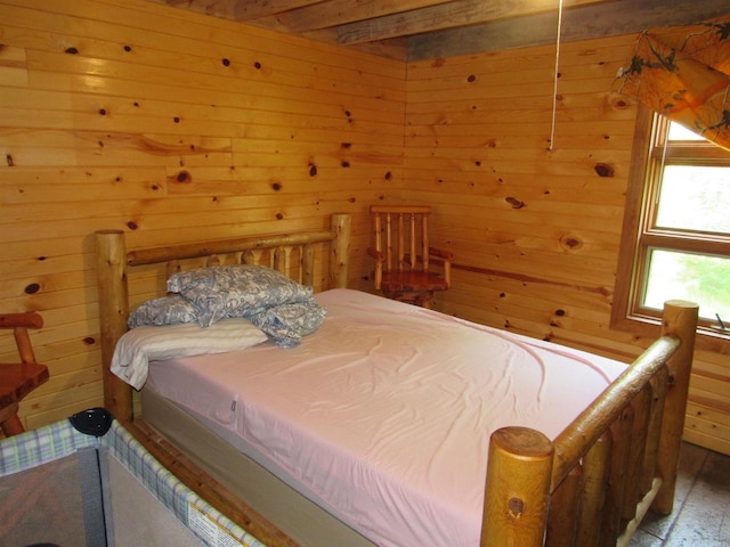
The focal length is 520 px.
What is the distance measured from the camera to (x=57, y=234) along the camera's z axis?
7.64ft

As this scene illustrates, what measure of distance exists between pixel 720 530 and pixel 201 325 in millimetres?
2338

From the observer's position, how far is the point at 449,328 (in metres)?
2.66

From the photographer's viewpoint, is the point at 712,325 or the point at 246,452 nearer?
the point at 246,452

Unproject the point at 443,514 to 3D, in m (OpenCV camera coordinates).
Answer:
(0.20, 0.61, 1.32)

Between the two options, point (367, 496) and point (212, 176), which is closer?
point (367, 496)

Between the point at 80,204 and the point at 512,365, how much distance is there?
6.77ft

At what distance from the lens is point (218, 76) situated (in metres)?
2.78

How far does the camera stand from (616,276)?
3018 millimetres

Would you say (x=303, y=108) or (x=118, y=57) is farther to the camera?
(x=303, y=108)

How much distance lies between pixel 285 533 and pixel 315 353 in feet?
2.41

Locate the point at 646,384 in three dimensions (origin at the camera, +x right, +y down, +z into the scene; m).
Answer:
(0.90, 0.35, 1.66)

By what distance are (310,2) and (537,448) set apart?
7.32 feet

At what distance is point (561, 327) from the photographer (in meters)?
3.30

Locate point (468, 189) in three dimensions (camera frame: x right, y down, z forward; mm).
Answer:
(724, -588, 3646)

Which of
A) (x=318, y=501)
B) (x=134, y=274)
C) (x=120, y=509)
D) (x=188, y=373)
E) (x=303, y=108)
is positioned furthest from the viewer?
(x=303, y=108)

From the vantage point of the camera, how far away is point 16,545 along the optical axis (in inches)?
52.8

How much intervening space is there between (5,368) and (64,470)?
0.91 metres

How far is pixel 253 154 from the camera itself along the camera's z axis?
3008 mm

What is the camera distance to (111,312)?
2.41m

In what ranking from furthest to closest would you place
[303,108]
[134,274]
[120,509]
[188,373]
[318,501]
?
[303,108] > [134,274] > [188,373] > [318,501] > [120,509]

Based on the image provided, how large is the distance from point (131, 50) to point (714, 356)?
329 centimetres

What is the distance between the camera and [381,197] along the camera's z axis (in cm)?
389
